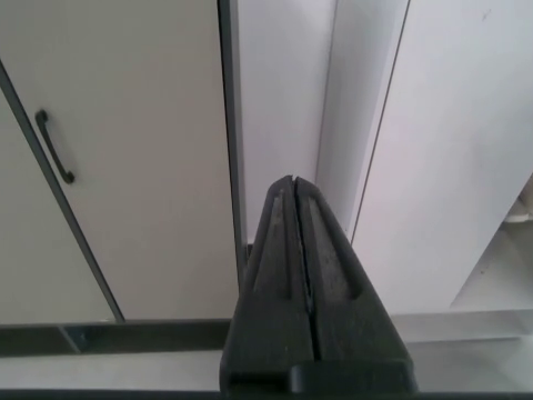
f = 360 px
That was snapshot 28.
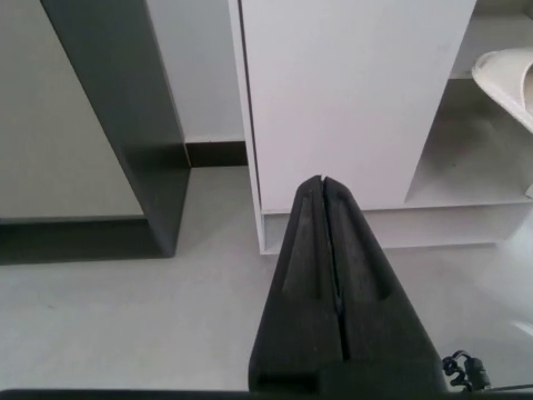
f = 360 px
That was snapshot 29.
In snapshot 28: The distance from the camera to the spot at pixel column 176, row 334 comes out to 0.83 meters.
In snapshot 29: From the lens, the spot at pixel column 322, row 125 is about 0.48 meters away.
